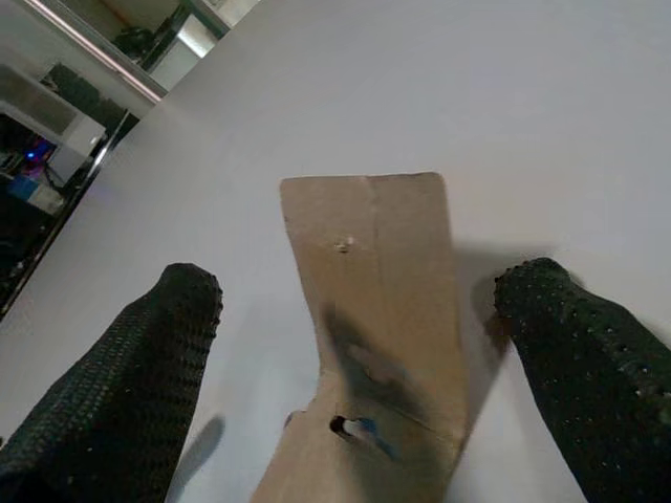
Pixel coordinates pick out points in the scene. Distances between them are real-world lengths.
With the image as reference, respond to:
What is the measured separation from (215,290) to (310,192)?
0.105ft

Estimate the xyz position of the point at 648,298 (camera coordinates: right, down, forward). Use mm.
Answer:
(71, 12, 96)

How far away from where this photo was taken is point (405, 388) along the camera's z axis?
0.106 meters

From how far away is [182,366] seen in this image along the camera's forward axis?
76mm

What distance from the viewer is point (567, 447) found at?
0.253 ft

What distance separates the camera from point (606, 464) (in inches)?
2.60

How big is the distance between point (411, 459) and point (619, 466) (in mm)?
48

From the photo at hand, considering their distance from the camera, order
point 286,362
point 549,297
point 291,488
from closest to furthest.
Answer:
point 549,297
point 291,488
point 286,362

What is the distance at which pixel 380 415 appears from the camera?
0.362 ft

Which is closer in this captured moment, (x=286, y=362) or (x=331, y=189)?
(x=331, y=189)

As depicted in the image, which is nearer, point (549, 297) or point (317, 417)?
point (549, 297)

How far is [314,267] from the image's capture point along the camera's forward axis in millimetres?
111

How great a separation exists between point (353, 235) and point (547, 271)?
0.043 m

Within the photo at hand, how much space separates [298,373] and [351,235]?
78mm

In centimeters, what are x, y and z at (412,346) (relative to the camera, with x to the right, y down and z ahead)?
(1.8, 2.4, 10.1)

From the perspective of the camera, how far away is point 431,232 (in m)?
0.089

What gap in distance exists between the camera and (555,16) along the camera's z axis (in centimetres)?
17.2

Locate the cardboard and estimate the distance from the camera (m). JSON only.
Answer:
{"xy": [377, 274], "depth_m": 0.097}
